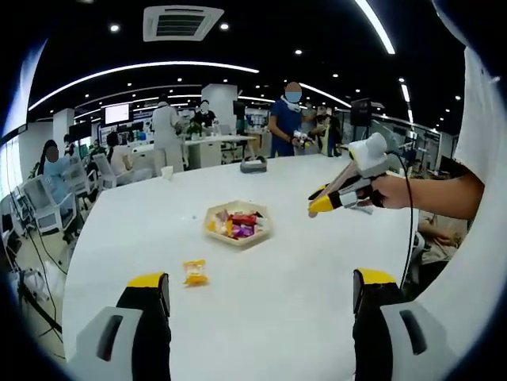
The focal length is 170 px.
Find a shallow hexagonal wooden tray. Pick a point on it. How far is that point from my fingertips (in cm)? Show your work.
Where the fingertips would meet: at (254, 259), depth ≈ 12.4 cm
Shallow hexagonal wooden tray: at (233, 206), depth ≈ 57.8 cm
Forward = object depth − fingertip depth = 57.8 − 12.4 = 45.4 cm
Right of the fingertips ≈ -8.3 cm
Down from the fingertips ≈ -0.9 cm
Total distance = √(forward² + right² + down²) = √(45.4² + (-8.3)² + (-0.9)²) = 46.2 cm
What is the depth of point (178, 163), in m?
2.239
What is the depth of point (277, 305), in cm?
26.5
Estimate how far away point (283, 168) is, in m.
1.136
